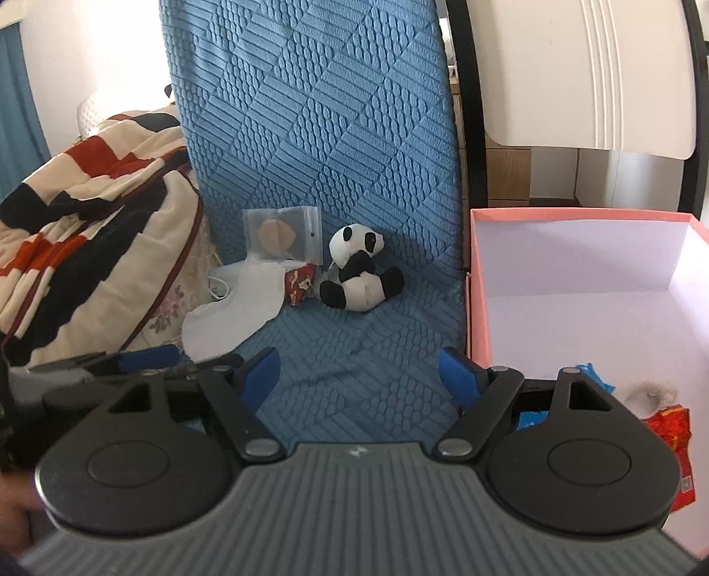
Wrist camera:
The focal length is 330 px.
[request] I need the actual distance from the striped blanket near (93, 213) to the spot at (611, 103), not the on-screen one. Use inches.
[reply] Around 28.1 inches
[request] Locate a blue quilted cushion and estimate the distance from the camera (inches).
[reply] (319, 146), 14.1 inches
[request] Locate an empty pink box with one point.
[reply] I don't see the empty pink box anywhere in the frame.
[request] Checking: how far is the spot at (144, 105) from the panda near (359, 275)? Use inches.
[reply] Around 60.9 inches
